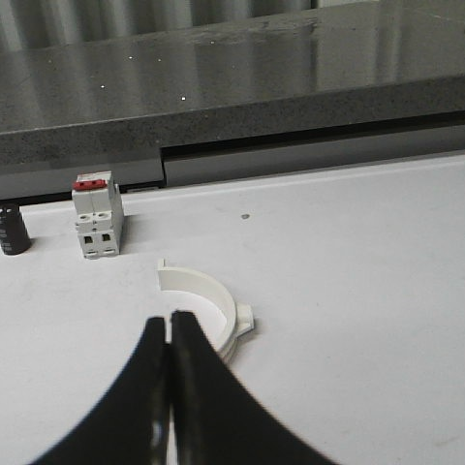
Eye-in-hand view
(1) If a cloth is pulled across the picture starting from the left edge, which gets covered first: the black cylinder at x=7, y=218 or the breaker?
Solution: The black cylinder.
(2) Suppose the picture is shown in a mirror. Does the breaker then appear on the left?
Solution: No.
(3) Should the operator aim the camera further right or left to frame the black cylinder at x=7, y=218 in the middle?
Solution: Left.
